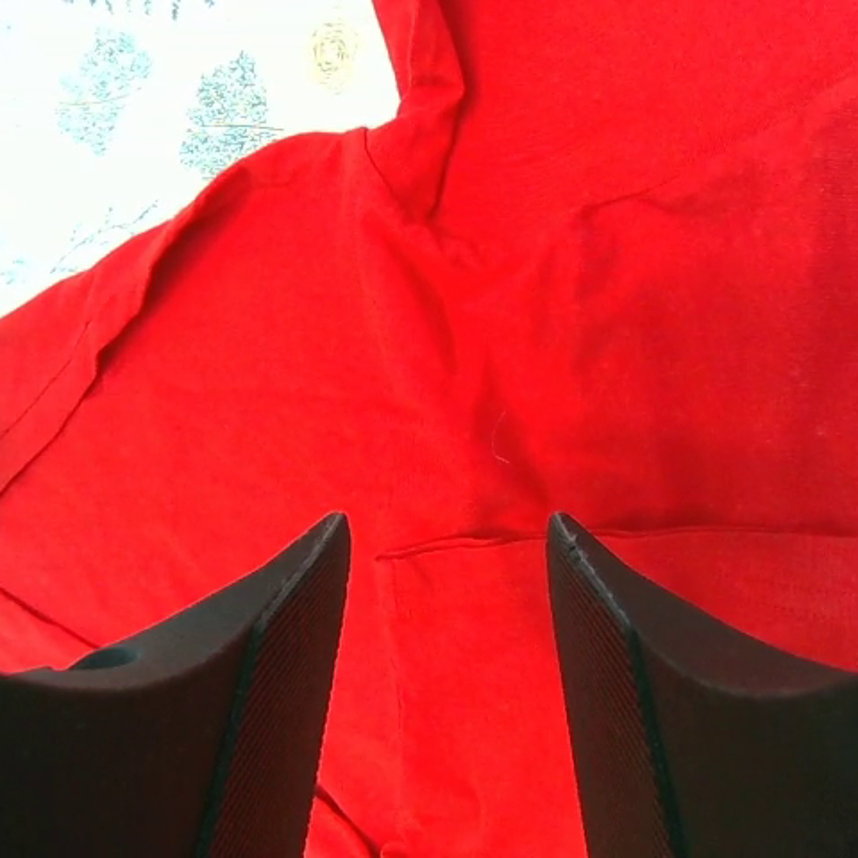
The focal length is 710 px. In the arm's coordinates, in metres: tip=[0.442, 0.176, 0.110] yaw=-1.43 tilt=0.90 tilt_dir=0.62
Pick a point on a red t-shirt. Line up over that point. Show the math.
Red t-shirt: pixel (664, 272)
Going straight down, the gripper lands at: (592, 472)
Error right in the image ≈ 0.021 m
Error up in the image ≈ 0.063 m
Image right, in the arm's axes = (cos(yaw), sin(yaw)) = (cos(-1.43), sin(-1.43)) = (0.140, -0.990)
Image up, in the arm's axes = (-sin(yaw), cos(yaw)) = (0.990, 0.140)
Move = error right × image right + error up × image up = 0.021 × (0.140, -0.990) + 0.063 × (0.990, 0.140) = (0.065, -0.012) m
New position = tip + move = (0.442, 0.176) + (0.065, -0.012) = (0.507, 0.164) m
Length of the move = √(0.065² + (-0.012)²) = 0.066 m
Already lined up (within 0.02 m)? 0.066 ≥ 0.02, so no
